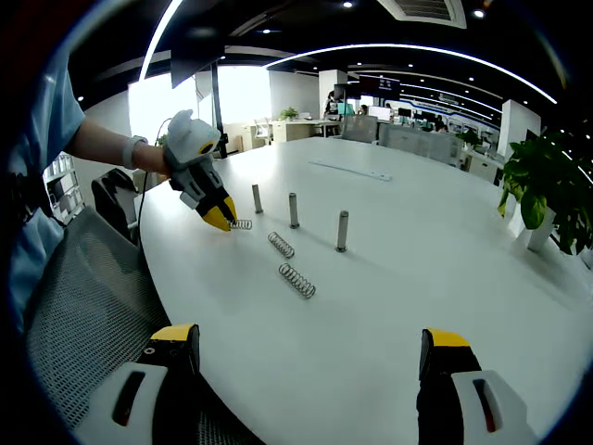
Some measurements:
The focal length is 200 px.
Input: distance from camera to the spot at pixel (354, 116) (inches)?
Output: 87 inches
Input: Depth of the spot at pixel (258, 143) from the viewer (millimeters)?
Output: 4368 millimeters
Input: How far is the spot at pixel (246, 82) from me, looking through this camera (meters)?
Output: 3.53 meters
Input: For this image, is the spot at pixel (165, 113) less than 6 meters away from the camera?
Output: Yes
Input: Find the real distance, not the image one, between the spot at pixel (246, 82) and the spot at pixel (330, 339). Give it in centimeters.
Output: 528 centimeters
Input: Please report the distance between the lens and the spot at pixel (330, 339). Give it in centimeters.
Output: 17 centimeters
